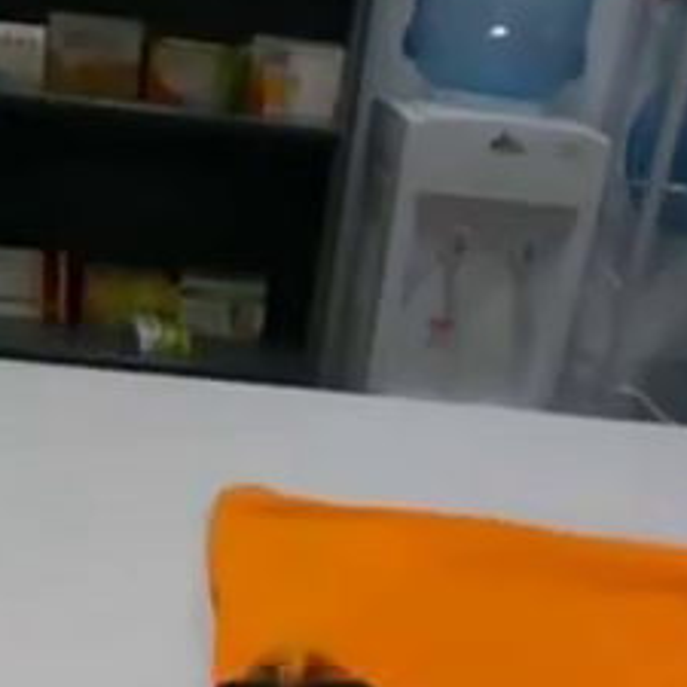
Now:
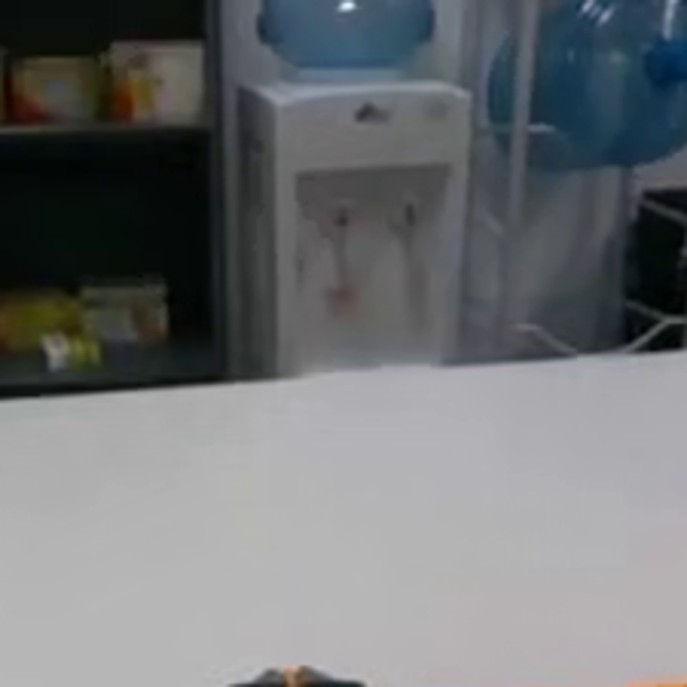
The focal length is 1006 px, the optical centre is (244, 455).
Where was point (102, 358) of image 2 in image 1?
[192, 347]
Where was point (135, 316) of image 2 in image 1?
[232, 311]
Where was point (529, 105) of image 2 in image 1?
[671, 161]
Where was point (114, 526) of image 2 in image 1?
[184, 517]
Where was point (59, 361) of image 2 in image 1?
[149, 343]
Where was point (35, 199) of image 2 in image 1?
[152, 180]
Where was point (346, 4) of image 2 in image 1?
[498, 30]
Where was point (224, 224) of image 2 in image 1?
[336, 234]
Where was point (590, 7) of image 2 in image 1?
out of view
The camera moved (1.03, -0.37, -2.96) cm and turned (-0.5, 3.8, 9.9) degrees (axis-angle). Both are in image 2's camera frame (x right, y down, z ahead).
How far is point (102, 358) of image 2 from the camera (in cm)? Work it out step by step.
In image 1: (192, 347)
Lens distortion: small
Corrected for the turn = (192, 347) rotated by (0.5, -3.8, -9.9) degrees = (106, 354)
Shift in x = 106 − 102 = 4 px, too small to triangulate
Depth ≈ 169.6 cm
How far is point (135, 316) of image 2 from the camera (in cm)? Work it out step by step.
In image 1: (232, 311)
Lens distortion: small
Corrected for the turn = (232, 311) rotated by (0.5, -3.8, -9.9) degrees = (140, 312)
Shift in x = 140 − 135 = 5 px, too small to triangulate
Depth ≈ 176.5 cm
